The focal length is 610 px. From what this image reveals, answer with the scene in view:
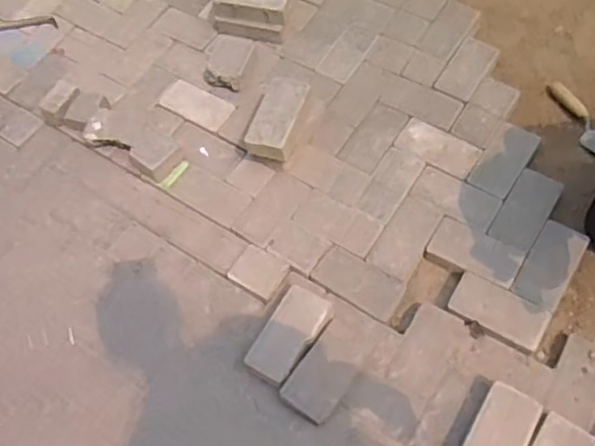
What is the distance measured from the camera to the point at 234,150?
4.982 ft

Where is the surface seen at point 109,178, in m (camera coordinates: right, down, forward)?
(-0.466, -0.111, 1.509)

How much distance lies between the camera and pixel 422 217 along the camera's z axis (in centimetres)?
141.9

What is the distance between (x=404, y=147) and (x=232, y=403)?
2.358 ft

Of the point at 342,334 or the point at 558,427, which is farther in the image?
the point at 342,334

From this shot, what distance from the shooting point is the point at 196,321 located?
4.377 ft

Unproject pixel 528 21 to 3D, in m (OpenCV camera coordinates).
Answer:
(0.610, -0.533, 1.611)

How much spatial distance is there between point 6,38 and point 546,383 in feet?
5.355

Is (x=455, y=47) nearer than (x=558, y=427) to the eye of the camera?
No

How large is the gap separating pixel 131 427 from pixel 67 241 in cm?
47.2

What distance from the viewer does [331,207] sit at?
1.434m

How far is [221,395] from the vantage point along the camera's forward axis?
1.262 metres

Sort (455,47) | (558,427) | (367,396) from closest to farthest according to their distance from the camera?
(558,427) < (367,396) < (455,47)

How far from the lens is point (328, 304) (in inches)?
51.02

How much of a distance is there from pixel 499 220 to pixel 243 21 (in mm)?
847

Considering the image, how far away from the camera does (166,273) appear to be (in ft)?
4.563

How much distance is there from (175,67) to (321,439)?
40.24 inches

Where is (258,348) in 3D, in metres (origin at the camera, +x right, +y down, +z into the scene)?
(-0.081, 0.258, 1.251)

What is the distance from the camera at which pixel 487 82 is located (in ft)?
4.992

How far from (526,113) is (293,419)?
37.58 inches

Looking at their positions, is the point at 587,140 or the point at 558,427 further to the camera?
the point at 587,140

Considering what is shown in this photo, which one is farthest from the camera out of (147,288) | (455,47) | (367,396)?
(455,47)

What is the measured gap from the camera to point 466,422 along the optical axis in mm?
1203
